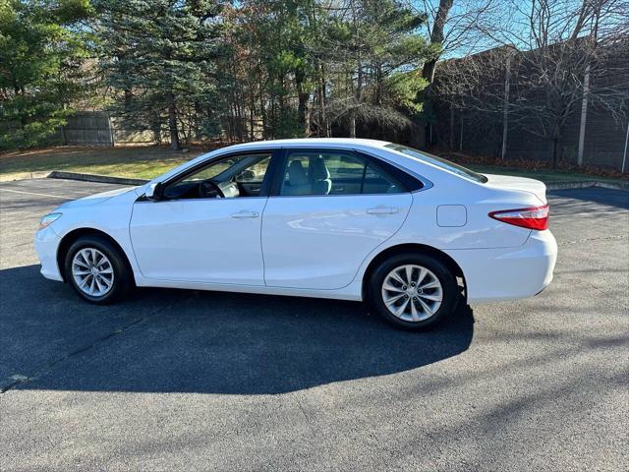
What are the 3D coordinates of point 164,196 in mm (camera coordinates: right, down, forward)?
(-1422, -378, 4258)

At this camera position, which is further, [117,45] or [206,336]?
[117,45]

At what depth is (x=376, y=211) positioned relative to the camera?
3699mm

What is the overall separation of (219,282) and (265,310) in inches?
21.2

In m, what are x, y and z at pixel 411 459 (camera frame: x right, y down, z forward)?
(0.52, 1.19, 2.40)

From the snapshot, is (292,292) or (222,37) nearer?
(292,292)

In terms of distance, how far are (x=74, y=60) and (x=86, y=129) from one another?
362 centimetres

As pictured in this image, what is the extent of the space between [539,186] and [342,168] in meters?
1.79

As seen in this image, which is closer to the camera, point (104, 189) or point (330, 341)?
point (330, 341)

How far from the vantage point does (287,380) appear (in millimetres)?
3180

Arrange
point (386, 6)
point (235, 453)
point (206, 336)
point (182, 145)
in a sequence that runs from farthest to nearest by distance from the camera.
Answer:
point (182, 145), point (386, 6), point (206, 336), point (235, 453)

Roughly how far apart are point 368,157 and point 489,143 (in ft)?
65.5

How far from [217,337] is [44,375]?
4.18 ft

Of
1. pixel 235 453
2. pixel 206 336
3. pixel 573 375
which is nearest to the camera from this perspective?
pixel 235 453

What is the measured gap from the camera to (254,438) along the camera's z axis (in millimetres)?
2586

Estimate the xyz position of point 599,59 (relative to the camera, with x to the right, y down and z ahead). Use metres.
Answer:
(9.45, -5.86, 14.90)

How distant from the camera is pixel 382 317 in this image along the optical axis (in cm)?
392

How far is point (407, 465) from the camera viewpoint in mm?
2354

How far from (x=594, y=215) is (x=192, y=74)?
15.7 m

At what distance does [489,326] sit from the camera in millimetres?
3965

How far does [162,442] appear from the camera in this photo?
8.36ft

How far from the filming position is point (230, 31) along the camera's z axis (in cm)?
1944

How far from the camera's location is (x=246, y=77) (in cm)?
2042
